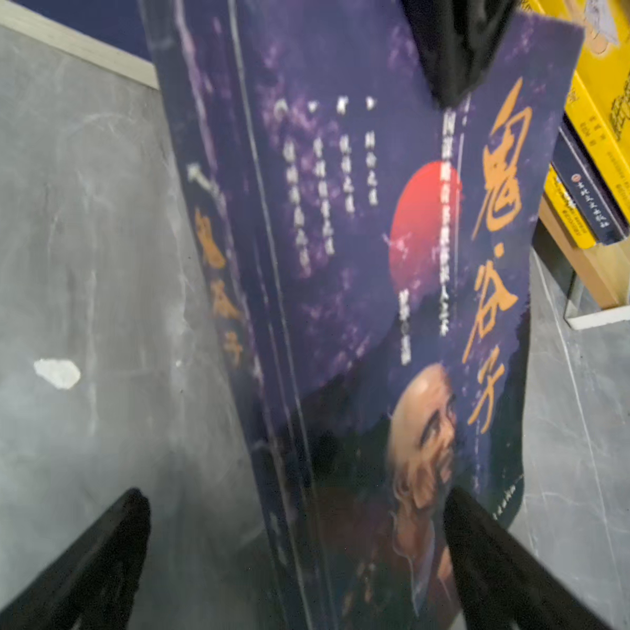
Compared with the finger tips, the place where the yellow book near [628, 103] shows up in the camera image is higher.
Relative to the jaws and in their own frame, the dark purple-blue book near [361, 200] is 1 inch to the right, 3 inches up and 1 inch forward.
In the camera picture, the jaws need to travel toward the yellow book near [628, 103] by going up.
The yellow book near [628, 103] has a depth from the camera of 9 inches.
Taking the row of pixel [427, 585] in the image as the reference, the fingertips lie above it.
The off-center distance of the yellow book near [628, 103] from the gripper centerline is 9 inches to the right.
